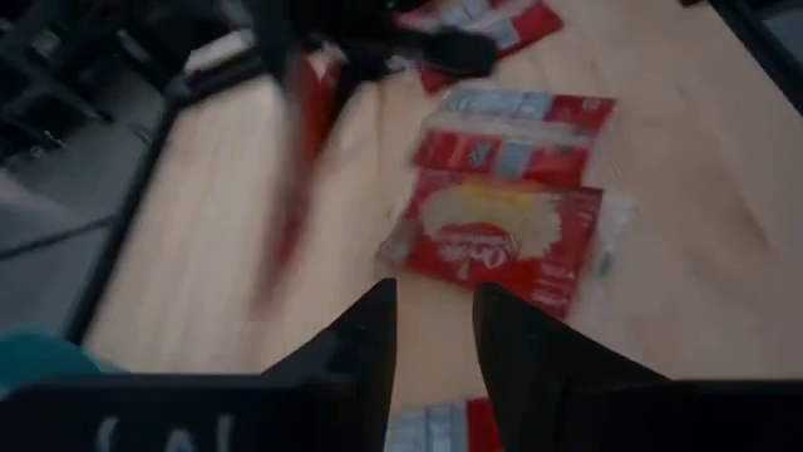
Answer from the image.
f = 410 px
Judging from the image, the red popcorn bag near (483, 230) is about 15 centimeters long.
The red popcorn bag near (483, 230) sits 31 centimeters from the camera.
